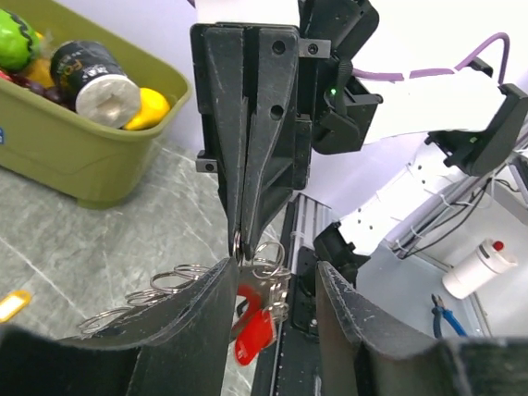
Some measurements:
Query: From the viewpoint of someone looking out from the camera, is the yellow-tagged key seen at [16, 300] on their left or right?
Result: Left
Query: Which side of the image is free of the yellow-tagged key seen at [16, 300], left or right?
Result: Right
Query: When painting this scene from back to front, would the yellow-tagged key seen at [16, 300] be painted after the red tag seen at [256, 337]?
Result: No
